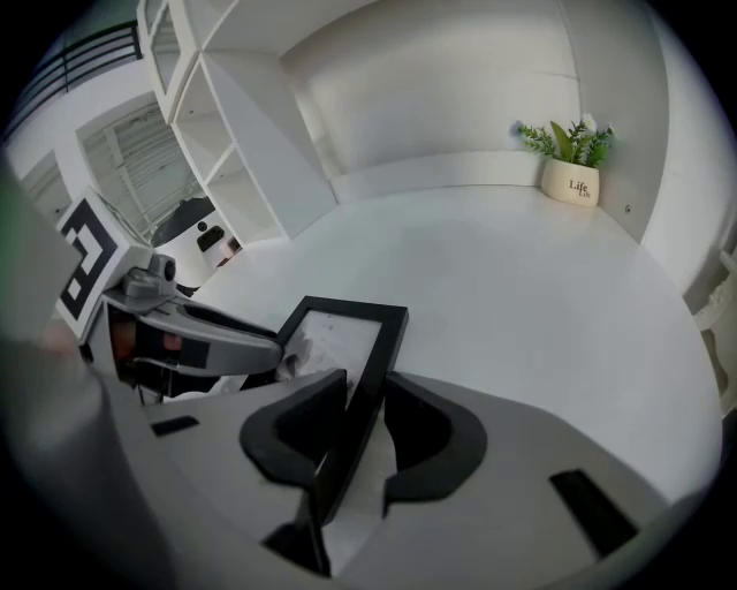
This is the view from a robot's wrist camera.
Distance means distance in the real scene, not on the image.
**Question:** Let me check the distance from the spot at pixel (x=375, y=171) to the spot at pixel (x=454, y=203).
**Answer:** 24.7 centimetres or so.

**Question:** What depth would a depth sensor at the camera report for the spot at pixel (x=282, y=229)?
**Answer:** It's about 37.6 centimetres away.

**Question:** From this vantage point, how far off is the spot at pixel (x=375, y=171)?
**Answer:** Close to 41.4 centimetres.

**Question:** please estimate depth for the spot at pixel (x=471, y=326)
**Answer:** About 11.8 centimetres.

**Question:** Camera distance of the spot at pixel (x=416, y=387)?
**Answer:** The spot at pixel (x=416, y=387) sits about 8.5 centimetres away.

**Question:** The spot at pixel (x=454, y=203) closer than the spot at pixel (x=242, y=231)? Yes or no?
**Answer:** yes

